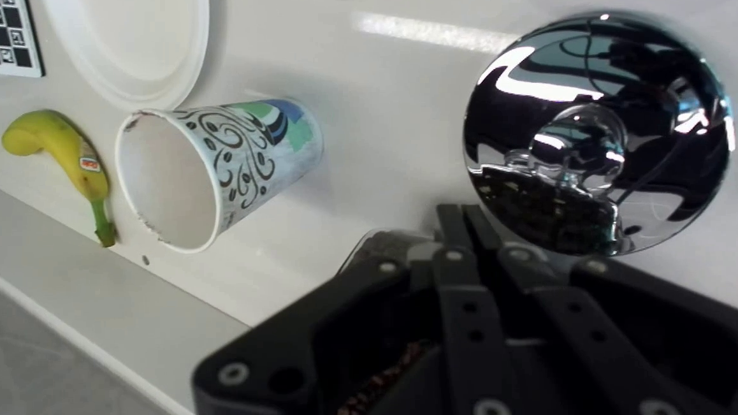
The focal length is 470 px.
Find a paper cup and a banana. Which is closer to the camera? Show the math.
Paper cup: pixel (208, 159), depth ≈ 24.6 cm
Banana: pixel (41, 131), depth ≈ 49.6 cm
Compare the depths: 24.6 < 49.6
Closer to the camera: paper cup
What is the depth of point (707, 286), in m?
0.247
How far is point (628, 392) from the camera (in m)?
0.072
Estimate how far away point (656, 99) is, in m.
0.221
